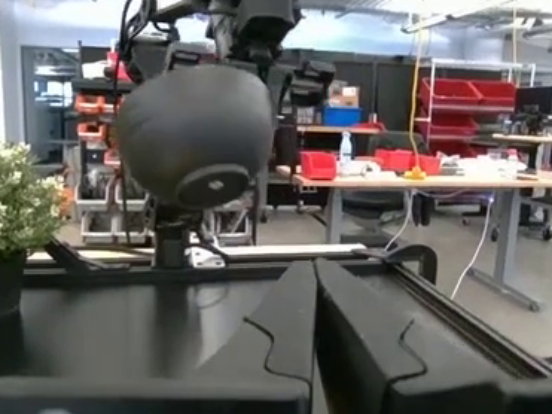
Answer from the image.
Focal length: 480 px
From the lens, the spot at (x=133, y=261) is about 29.3 inches away.
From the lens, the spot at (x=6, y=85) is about 180.5 inches away.
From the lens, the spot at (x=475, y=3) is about 189.8 inches away.
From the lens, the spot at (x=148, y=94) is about 14.8 inches away.
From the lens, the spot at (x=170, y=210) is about 28.1 inches away.
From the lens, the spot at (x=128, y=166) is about 16.0 inches away.
